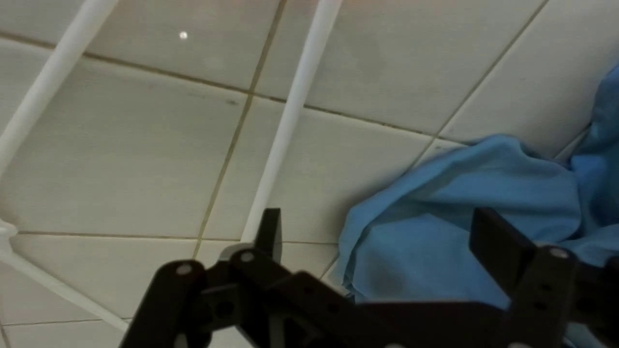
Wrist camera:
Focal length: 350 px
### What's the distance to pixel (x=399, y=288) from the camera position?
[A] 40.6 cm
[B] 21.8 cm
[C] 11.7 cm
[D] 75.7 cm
B

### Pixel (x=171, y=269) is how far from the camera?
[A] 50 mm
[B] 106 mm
B

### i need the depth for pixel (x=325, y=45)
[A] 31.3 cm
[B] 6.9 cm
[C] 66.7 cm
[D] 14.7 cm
D

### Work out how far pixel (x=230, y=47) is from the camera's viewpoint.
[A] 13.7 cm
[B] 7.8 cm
A

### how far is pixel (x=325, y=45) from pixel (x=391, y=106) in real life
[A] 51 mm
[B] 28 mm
A

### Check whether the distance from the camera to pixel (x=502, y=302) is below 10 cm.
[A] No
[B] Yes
A

